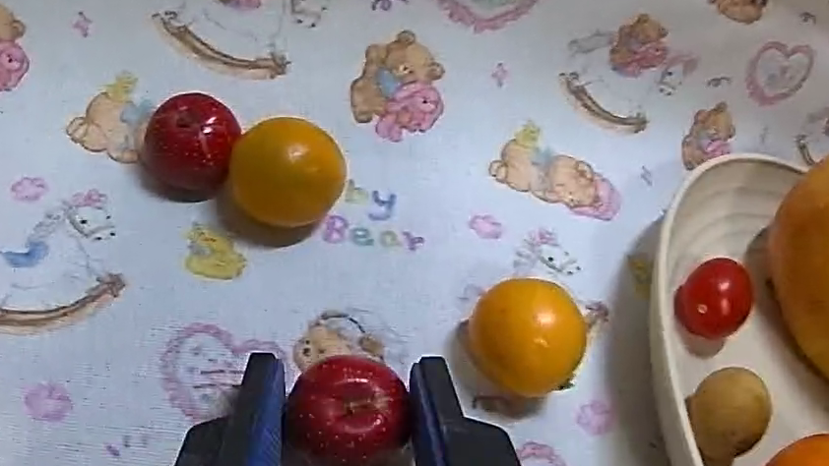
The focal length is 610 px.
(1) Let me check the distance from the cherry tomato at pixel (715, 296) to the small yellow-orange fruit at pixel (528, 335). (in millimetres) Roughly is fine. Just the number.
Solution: 68
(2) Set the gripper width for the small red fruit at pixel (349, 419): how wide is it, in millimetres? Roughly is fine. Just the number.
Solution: 24
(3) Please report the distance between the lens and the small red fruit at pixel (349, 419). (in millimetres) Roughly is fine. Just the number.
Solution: 111
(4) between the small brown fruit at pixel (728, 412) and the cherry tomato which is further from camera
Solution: cherry tomato
